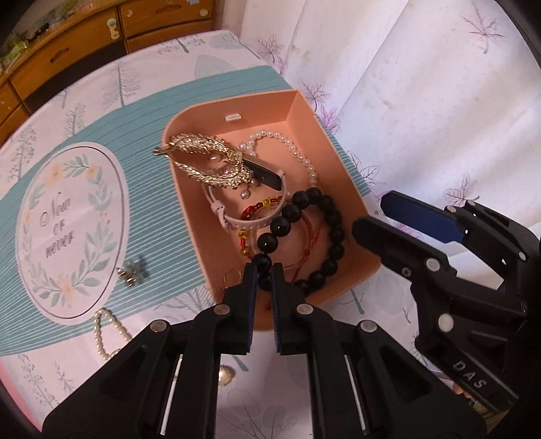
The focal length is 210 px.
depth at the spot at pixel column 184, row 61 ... 23.0 centimetres
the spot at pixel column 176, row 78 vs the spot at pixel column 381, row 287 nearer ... the spot at pixel column 381, row 287
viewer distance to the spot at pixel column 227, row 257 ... 15.3 centimetres
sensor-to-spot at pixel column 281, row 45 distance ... 37.0 centimetres
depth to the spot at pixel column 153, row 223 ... 15.9 centimetres
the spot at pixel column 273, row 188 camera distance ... 18.8 centimetres
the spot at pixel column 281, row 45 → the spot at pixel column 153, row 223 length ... 47.4 centimetres
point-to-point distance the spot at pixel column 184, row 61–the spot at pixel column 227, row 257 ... 28.6 centimetres
